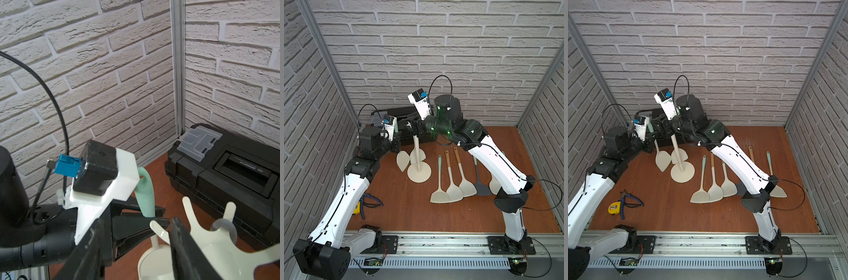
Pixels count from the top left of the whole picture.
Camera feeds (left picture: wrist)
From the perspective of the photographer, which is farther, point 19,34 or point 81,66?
point 81,66

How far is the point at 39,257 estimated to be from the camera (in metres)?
0.151

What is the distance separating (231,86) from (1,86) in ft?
2.093

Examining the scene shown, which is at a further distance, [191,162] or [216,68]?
[216,68]

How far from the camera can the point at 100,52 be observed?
46.5 cm

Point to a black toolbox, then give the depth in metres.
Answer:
[261, 181], 0.376 metres

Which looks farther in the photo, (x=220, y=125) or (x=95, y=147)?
(x=220, y=125)

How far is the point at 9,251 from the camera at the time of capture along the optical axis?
148 mm

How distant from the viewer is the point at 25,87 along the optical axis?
40.7cm

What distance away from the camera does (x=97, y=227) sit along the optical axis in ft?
0.277

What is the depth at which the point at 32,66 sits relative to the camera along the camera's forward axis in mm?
395

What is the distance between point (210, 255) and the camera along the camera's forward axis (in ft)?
0.412

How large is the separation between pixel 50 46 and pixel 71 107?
0.162 meters

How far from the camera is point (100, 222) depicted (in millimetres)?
89

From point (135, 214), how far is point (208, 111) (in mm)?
548

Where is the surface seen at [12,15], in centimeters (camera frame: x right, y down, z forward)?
(-28.1, -25.6, 33.6)

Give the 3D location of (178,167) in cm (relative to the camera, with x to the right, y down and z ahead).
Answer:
(11.3, 7.6, 47.5)

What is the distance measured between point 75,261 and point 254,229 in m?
0.445
